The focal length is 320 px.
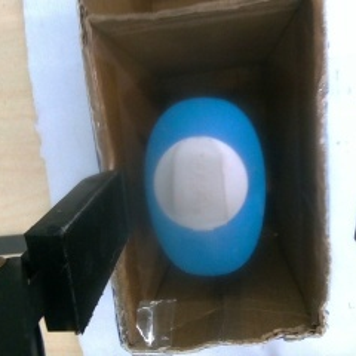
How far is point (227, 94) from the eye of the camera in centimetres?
27.2

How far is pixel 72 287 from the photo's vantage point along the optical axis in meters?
0.073

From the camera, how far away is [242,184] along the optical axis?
10.8cm

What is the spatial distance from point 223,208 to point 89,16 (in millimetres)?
94

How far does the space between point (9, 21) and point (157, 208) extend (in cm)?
31.2

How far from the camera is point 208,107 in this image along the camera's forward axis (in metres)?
0.129

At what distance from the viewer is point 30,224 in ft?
1.163

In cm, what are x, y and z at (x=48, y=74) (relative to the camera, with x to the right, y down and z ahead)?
(-12.2, -9.8, 31.7)

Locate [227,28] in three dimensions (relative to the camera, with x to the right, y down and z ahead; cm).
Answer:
(2.6, -7.6, 16.1)

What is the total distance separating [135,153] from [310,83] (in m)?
0.099

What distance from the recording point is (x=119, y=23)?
0.137 m

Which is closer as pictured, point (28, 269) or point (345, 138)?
point (28, 269)

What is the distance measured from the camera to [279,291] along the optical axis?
0.599 feet

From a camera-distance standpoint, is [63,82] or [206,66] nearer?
[206,66]

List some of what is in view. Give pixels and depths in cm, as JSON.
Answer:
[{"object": "blue bottle", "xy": [205, 196], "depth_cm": 10.7}]

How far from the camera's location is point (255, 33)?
0.567 feet

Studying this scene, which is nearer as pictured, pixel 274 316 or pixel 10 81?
pixel 274 316
